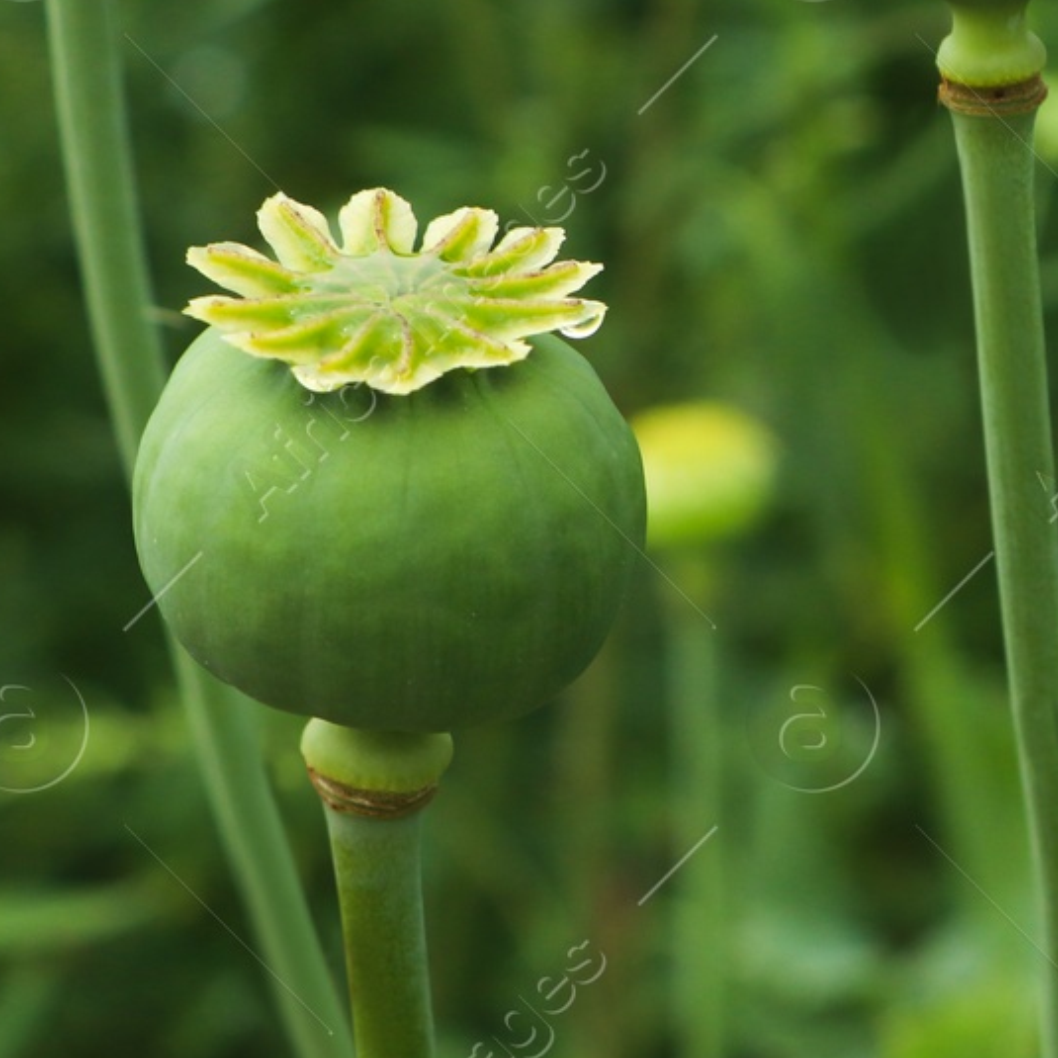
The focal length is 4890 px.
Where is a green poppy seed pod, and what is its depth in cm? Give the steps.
Pixel: (394, 469)
Opposite edges: (368, 192), (412, 730)
Span in the image = √((412 − 368)² + (730 − 192)²) = 540 px
Real span ≈ 4.8 cm
Distance = focal length × real span / span in the image = 4890 × 4.8 / 540 = 43.5 cm
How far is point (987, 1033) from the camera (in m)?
0.744
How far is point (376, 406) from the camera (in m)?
0.436
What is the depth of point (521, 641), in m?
0.438
